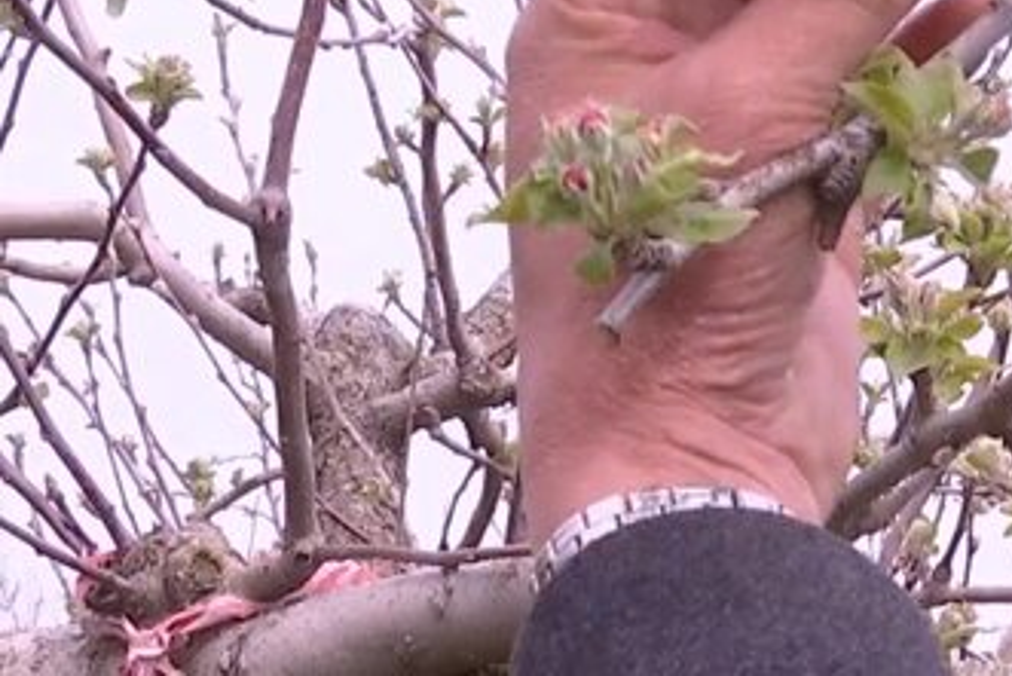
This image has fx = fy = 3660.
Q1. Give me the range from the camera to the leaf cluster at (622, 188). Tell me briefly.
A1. The leaf cluster at (622, 188) sits about 71.9 cm away.

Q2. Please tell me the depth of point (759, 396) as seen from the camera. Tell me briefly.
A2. Somewhere near 80.6 cm.

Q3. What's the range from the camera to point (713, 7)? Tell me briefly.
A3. Its depth is about 82.1 cm.

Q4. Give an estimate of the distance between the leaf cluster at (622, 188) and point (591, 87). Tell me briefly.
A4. Close to 8.7 cm.

